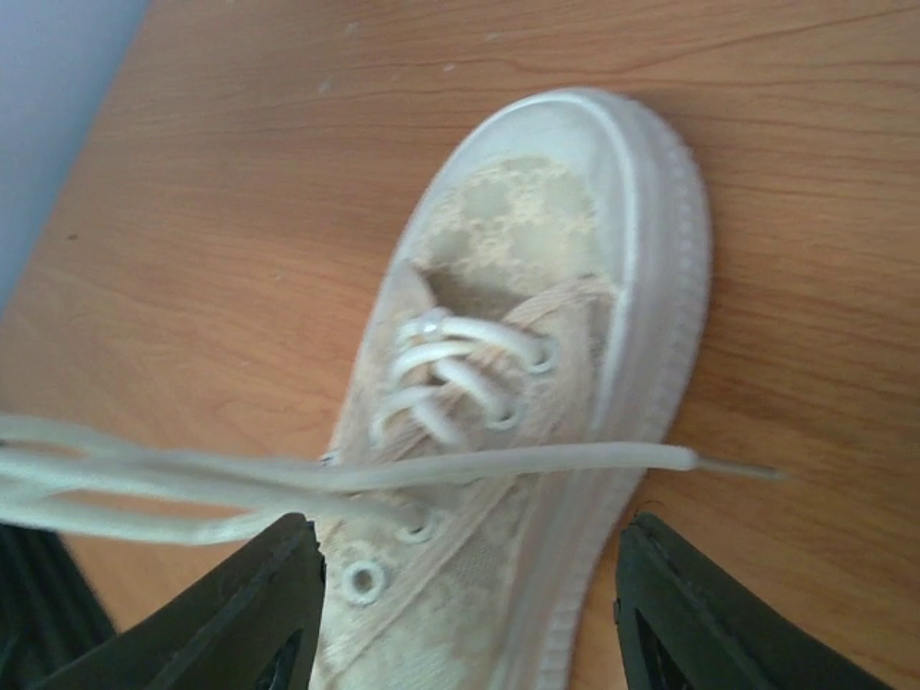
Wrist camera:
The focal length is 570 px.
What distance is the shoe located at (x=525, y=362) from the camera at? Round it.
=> 14 centimetres
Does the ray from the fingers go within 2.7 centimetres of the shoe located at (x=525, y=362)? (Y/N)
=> Y
